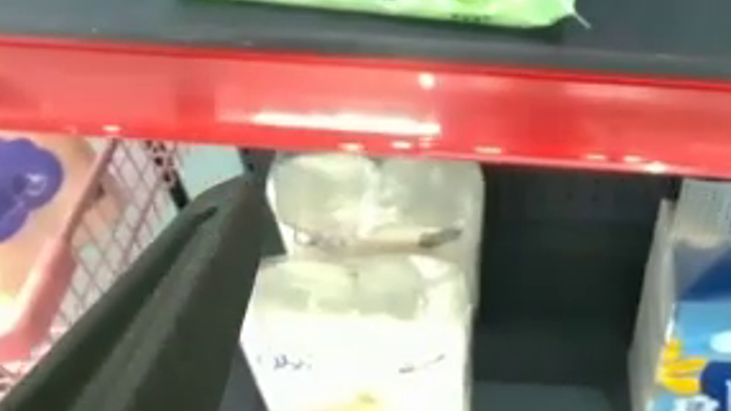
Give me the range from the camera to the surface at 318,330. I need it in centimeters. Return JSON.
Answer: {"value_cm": 58.3}
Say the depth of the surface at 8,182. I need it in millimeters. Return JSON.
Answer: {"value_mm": 676}
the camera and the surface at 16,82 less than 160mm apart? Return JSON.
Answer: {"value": false}
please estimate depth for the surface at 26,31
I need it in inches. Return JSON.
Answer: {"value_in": 14.9}
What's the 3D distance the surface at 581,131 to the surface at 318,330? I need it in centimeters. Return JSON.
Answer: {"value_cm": 29.9}
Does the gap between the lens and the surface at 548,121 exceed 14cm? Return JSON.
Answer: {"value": true}
